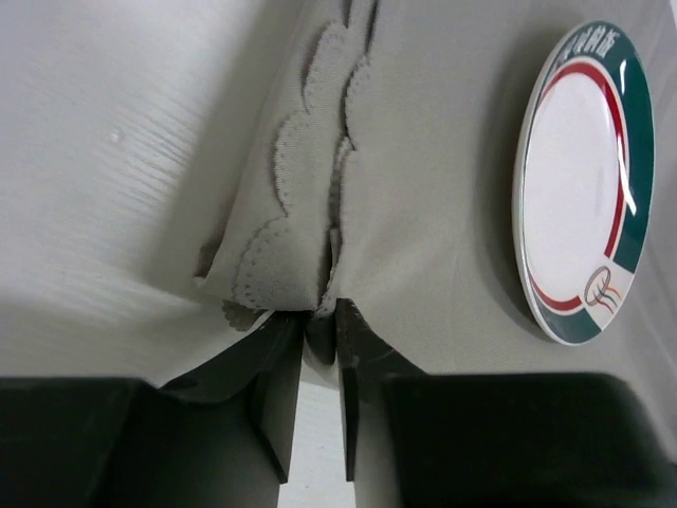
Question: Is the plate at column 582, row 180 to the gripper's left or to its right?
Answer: From what I can see, right.

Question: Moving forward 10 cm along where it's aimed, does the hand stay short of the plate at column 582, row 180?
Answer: yes

